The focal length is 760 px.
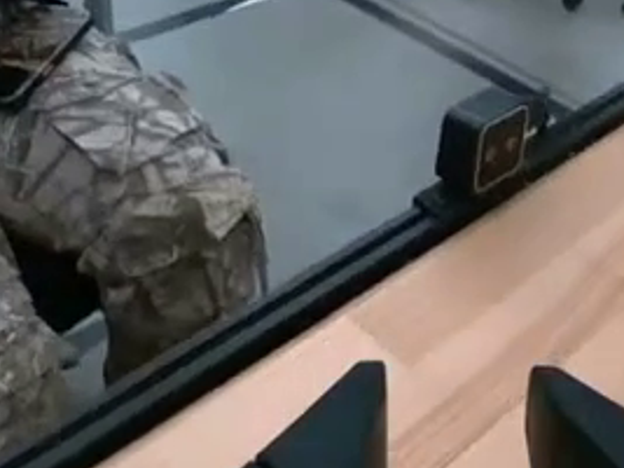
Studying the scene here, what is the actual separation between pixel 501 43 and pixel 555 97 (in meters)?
0.322

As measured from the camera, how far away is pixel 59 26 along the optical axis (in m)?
0.809

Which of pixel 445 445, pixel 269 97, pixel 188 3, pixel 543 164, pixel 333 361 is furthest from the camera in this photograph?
pixel 188 3

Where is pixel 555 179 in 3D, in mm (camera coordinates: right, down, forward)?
(150, -34, 455)

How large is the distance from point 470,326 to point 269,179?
143.0 centimetres

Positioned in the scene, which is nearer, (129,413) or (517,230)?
(129,413)

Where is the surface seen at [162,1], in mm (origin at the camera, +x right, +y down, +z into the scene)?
(-453, -718, 2448)

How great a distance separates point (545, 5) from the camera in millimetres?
2517

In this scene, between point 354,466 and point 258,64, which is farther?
point 258,64

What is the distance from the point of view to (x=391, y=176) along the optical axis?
1.787m

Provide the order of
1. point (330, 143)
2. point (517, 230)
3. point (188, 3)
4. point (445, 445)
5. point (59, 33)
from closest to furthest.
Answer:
1. point (445, 445)
2. point (517, 230)
3. point (59, 33)
4. point (330, 143)
5. point (188, 3)

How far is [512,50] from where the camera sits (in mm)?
2275

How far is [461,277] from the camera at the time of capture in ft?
1.284

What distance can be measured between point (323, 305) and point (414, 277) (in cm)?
5.1

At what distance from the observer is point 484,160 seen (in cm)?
41.0

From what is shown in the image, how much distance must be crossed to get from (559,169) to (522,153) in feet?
0.151

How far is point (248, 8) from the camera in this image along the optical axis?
8.009 ft

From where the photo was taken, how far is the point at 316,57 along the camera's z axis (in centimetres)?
220.7

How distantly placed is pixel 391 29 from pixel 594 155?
1.970 metres

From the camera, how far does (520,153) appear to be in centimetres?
43.3

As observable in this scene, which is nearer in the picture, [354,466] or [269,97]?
[354,466]

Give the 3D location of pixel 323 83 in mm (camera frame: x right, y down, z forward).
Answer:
(40, -411, 2107)

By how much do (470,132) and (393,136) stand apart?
1.530m
